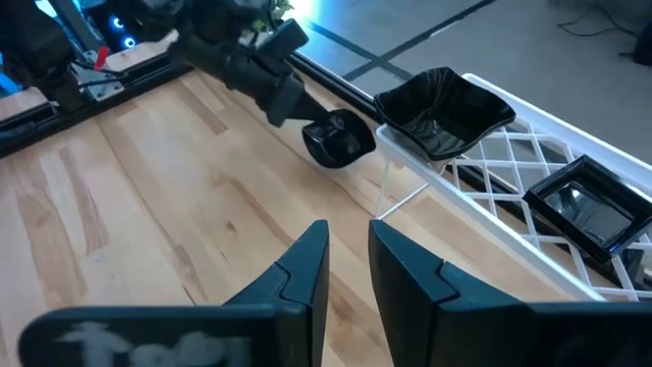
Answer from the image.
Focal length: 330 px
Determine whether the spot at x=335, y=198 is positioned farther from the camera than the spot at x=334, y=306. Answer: Yep
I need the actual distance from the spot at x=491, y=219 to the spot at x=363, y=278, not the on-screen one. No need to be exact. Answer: 7 in
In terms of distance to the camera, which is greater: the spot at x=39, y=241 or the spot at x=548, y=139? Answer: The spot at x=39, y=241
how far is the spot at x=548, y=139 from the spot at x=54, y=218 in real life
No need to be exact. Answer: 24 in
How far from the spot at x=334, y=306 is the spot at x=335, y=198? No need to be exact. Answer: 6 in
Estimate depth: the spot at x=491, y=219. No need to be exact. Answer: 10 in
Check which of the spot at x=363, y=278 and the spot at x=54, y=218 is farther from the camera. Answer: The spot at x=54, y=218
